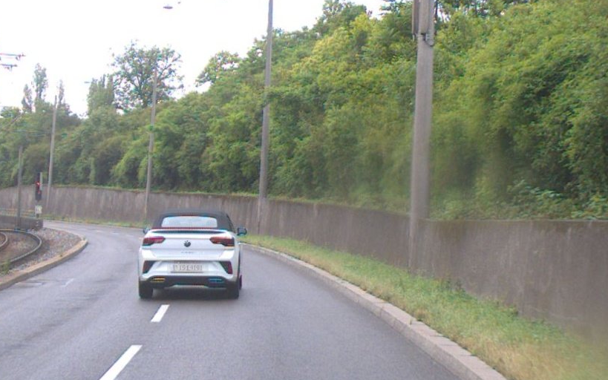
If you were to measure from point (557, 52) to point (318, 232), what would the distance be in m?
24.0

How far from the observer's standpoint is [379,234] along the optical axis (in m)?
29.4

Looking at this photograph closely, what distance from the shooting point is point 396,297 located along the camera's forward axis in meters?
18.6

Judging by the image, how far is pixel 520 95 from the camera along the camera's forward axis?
1767 cm

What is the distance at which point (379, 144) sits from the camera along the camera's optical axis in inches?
1467

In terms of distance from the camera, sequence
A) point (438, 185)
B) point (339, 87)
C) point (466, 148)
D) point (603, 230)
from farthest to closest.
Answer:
point (339, 87)
point (438, 185)
point (466, 148)
point (603, 230)

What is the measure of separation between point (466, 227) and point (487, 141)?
6.59ft

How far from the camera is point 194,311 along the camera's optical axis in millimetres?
17970

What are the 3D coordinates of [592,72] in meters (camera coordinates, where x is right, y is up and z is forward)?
(4.11, 1.60, 17.06)

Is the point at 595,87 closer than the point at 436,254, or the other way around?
the point at 595,87

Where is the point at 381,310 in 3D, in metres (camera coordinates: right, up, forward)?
(1.16, -1.73, 18.00)

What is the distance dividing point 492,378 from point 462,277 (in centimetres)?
775

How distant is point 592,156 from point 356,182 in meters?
26.1

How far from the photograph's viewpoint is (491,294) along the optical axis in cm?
1705

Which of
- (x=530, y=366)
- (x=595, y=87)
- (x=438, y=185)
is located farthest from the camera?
(x=438, y=185)

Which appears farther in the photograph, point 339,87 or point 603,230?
point 339,87

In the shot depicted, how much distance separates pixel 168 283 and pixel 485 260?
5.36m

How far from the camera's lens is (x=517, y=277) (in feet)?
52.2

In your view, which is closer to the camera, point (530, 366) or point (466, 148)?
point (530, 366)

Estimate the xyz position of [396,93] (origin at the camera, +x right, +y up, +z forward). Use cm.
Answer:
(300, 298, 3887)

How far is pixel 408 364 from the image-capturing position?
11909 mm

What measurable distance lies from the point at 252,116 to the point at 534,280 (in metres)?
51.7

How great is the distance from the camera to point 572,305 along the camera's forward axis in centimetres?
1318
